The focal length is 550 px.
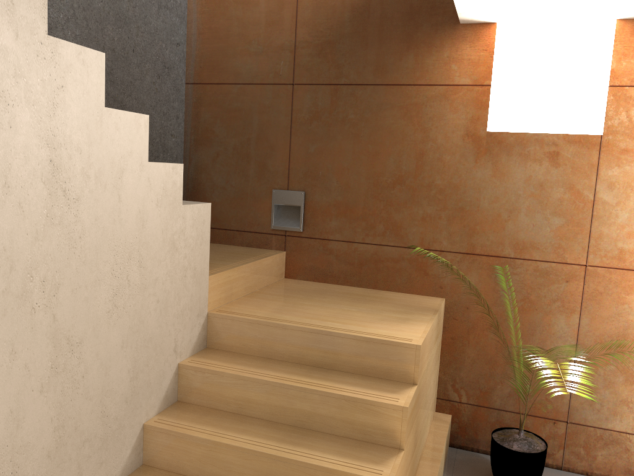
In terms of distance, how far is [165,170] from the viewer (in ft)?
7.43

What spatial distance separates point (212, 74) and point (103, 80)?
1883mm

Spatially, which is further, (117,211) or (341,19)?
(341,19)

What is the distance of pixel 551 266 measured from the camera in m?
3.11

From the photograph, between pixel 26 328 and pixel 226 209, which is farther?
pixel 226 209

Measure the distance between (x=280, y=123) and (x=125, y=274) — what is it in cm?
178

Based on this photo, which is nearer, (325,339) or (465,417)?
(325,339)

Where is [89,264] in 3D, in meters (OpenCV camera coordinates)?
(-0.79, 0.09, 1.90)

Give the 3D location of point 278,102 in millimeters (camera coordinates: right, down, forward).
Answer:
(-250, -873, 3543)

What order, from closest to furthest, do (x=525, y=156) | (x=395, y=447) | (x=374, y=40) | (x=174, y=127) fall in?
(x=395, y=447) < (x=525, y=156) < (x=374, y=40) < (x=174, y=127)

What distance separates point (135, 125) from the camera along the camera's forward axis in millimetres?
2057

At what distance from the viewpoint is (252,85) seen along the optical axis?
3.59 meters

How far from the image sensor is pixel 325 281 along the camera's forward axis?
11.7ft

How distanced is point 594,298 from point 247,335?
6.32ft

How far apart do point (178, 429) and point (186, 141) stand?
84.3 inches

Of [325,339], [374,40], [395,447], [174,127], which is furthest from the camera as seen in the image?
[174,127]

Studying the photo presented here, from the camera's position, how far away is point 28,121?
160 cm

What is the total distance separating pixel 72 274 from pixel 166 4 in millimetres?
2296

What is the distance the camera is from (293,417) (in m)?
2.34

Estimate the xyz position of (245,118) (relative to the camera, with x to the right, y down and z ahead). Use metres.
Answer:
(-0.47, -0.79, 3.63)

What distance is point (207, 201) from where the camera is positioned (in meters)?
3.78

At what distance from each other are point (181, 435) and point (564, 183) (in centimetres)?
236

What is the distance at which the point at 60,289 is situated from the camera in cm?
178
